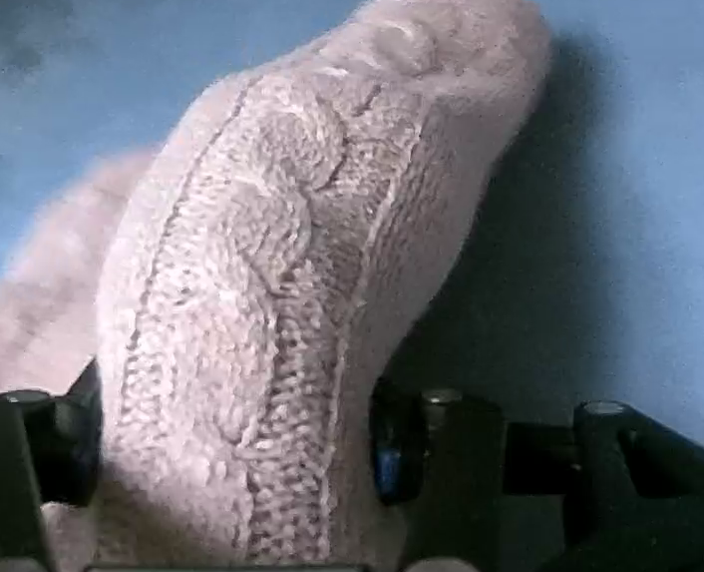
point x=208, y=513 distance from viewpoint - 94 millimetres
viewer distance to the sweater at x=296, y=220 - 115 millimetres
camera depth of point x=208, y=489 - 95 millimetres
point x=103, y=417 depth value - 103 millimetres
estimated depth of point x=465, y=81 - 160 millimetres
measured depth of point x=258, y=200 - 116 millimetres
